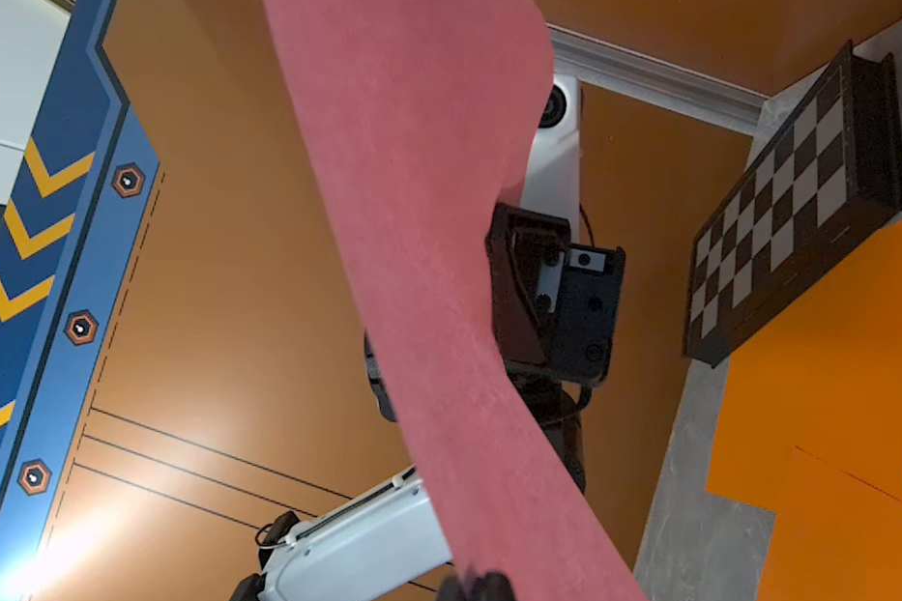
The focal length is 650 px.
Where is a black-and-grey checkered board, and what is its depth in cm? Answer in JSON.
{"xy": [795, 217], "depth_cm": 57.0}
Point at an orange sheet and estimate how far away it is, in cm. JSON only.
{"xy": [827, 375], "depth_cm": 51.6}
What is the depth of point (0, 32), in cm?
204.5
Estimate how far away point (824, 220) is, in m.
0.516
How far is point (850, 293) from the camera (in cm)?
52.0
